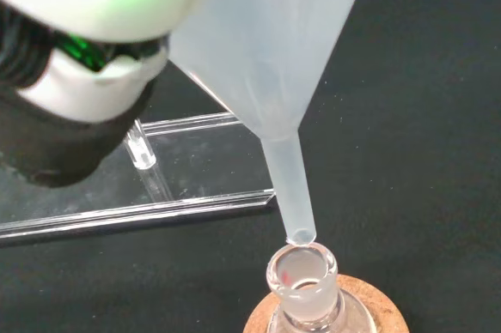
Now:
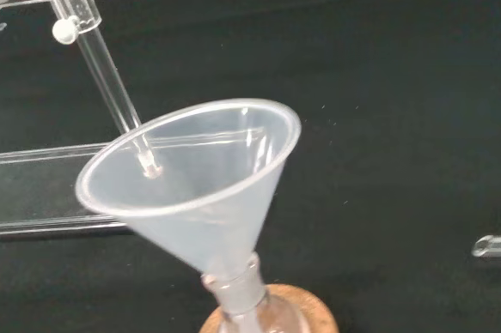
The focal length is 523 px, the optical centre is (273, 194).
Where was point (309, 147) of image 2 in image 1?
[321, 122]
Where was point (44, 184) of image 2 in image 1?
[20, 181]
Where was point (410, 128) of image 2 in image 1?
[428, 95]
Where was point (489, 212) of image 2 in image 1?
out of view
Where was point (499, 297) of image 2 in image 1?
out of view
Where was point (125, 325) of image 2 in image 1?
out of view
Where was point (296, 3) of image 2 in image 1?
out of view
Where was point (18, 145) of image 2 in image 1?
out of view
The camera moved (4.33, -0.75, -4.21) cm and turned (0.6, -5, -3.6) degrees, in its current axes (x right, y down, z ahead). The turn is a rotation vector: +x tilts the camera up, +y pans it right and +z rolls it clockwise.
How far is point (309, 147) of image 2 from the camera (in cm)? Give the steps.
Match in image 1: (321, 122)
Lens distortion: small
Without the rotation = (321, 122) rotated by (-0.6, 5, 3.6) degrees = (372, 131)
Shift in x = 372 - 309 = 63 px
Pixels from centre = 372 - 273 = 99 px
Depth = (focal length * move right - pixels from centre * move ahead) / shift = (523 * 4.33 - 99 * (-4.21)) / 63 = (2264.59 - (-416.79)) / 63 = 2681.38 / 63 = 42.6 cm
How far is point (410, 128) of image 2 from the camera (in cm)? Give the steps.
Match in image 1: (428, 95)
Lens distortion: small
Without the rotation = (428, 95) rotated by (-0.6, 5, 3.6) degrees = (485, 109)
Shift in x = 485 - 410 = 75 px
Pixels from centre = 485 - 273 = 212 px
Depth = (focal length * move right - pixels from centre * move ahead) / shift = (523 * 4.33 - 212 * (-4.21)) / 75 = (2264.59 - (-892.52)) / 75 = 3157.11 / 75 = 42.1 cm
